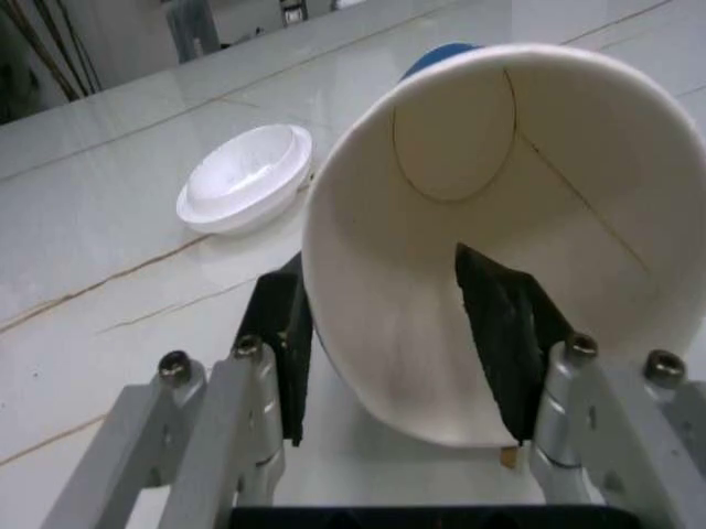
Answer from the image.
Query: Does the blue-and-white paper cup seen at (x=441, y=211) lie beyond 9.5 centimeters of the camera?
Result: yes
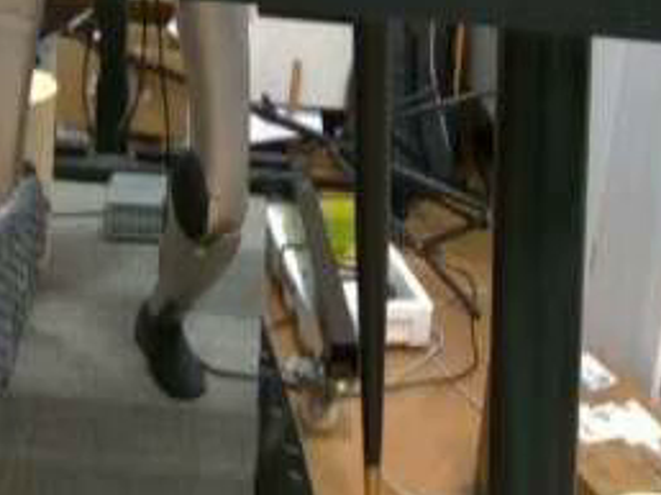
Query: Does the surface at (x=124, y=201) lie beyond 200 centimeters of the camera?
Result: no
